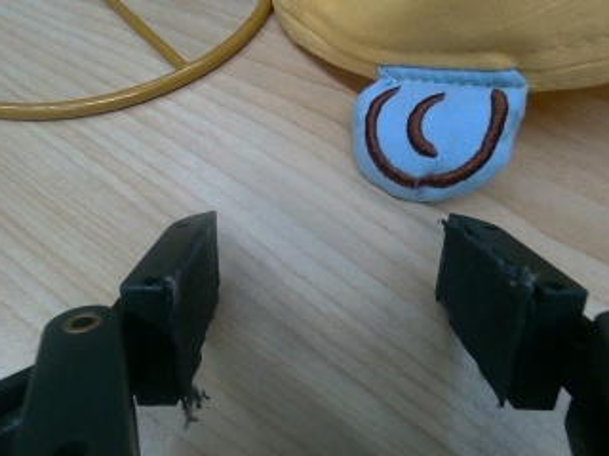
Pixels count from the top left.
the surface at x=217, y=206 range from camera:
0.121 m.
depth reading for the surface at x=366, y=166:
0.123 m.
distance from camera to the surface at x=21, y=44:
0.154 m.
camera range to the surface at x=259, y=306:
0.106 m.
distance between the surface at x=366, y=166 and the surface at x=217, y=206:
0.045 m.
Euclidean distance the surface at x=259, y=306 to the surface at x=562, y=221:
0.091 m.
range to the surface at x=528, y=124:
0.141 m.
